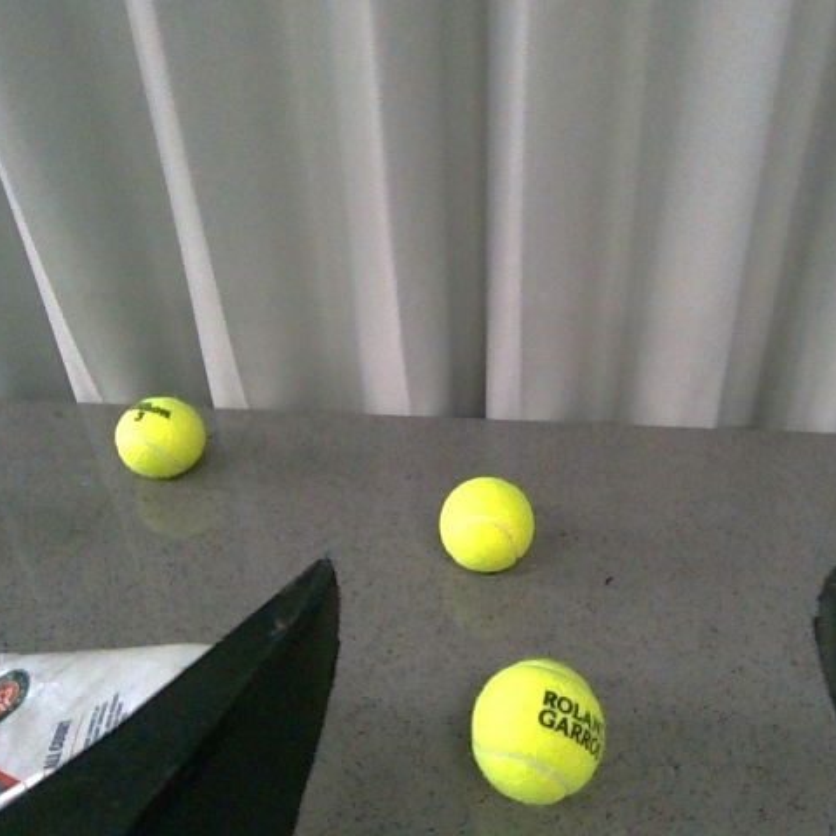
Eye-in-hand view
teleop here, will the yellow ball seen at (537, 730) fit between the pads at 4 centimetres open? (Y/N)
N

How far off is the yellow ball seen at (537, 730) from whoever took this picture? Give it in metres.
roughly 0.324 metres

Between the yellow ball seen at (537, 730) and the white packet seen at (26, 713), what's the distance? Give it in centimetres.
roughly 24.3 centimetres

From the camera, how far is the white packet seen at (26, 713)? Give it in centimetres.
roughly 32.7 centimetres

